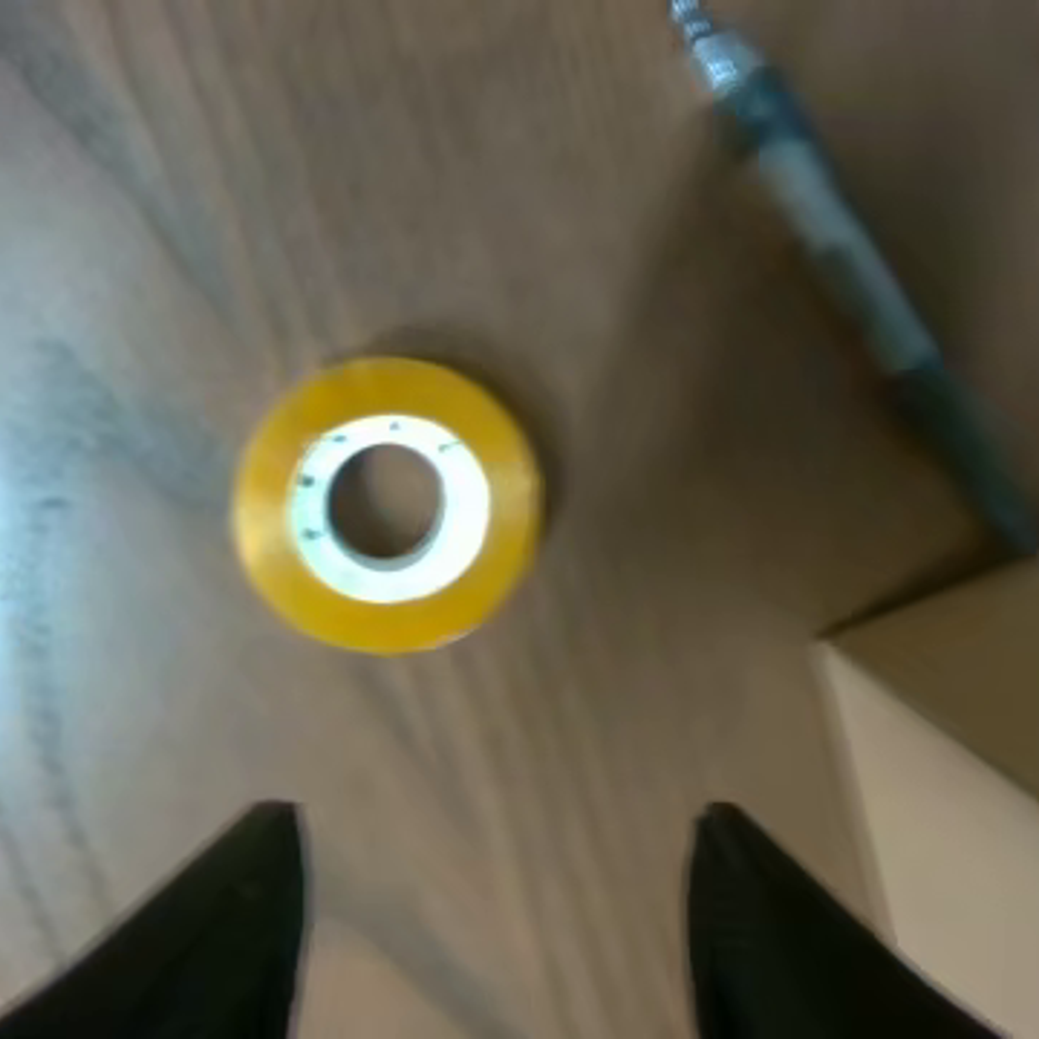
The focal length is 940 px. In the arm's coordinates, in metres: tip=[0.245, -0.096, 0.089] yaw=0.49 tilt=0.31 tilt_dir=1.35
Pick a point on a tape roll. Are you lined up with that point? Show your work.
Tape roll: pixel (370, 604)
Where the gripper would land: (393, 599)
Offset right in the picture ~ -0.005 m
Offset up in the picture ~ -0.001 m
Picture right, in the arm's axes = (cos(yaw), sin(yaw)) = (cos(0.49), sin(0.49)) = (0.882, 0.471)
Picture up, in the arm's axes = (-sin(yaw), cos(yaw)) = (-0.471, 0.882)
Move = offset right * picture right + offset up * picture up = -0.005 * (0.882, 0.471) + (-0.001) * (-0.471, 0.882) = (-0.004, -0.003) m
Target = tip + move = (0.245, -0.096) + (-0.004, -0.003) = (0.241, -0.099) m
Distance to move = sqrt((-0.004)**2 + (-0.003)**2) = 0.005 m
Lined up (within 0.02 m)? 0.005 < 0.02, so yes
